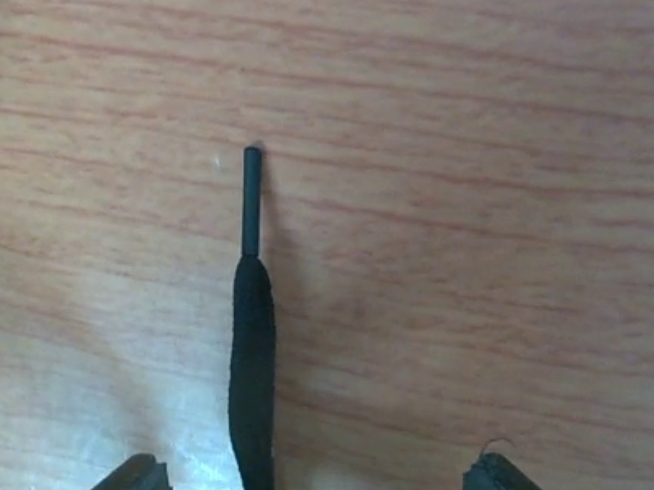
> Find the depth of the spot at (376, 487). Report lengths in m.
0.109
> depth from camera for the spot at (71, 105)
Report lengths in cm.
11.4
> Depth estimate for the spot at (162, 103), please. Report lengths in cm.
11.0
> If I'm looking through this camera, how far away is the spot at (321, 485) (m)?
0.111
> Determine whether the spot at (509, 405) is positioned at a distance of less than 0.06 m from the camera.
No
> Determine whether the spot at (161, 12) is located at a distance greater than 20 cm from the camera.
No
